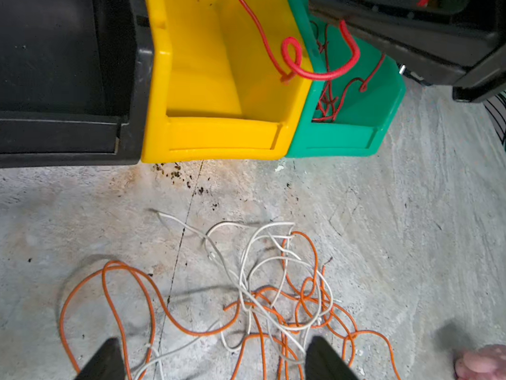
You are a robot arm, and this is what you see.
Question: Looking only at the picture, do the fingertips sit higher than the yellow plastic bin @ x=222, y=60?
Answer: No.

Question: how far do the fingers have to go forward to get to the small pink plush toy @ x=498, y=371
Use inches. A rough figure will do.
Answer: About 4 in.

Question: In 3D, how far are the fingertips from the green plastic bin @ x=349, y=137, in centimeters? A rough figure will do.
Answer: About 25 cm.

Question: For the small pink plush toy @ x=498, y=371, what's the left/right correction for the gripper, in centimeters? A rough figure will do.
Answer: Right by 24 cm.

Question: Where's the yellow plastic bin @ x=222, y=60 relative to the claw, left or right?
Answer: Right.

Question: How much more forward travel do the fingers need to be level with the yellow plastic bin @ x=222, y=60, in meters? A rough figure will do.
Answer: About 0.25 m.

